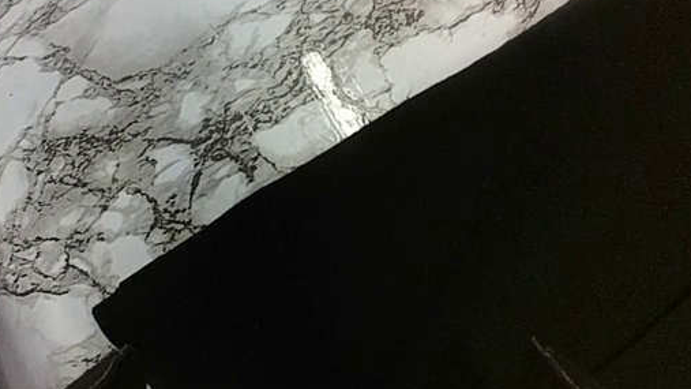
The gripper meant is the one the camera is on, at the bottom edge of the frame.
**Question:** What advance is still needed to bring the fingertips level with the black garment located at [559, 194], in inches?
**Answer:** 3 inches

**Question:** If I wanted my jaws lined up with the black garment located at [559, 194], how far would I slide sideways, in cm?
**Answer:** 9 centimetres right

